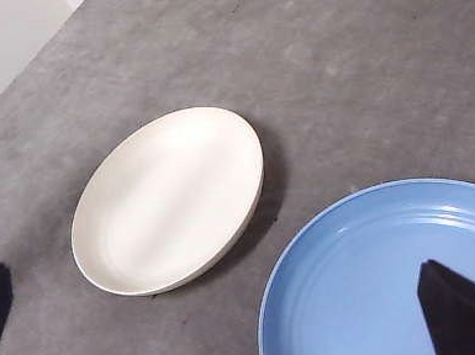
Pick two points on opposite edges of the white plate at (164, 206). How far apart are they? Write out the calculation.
Physical size ~ 19.5 cm
Edges: (90, 281), (247, 123)
Size in the image = sqrt((247 - 90)**2 + (281 - 123)**2) = 223 px
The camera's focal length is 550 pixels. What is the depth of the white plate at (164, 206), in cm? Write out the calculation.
Distance = focal length * physical size / size in the image = 550 * 19.5 / 223 = 48.1 cm
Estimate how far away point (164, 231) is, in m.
0.50
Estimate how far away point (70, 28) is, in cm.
86.9
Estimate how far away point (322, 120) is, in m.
0.50
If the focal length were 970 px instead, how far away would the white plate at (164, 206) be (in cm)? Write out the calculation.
Distance = focal length * physical size / size in the image = 970 * 19.5 / 223 = 84.8 cm
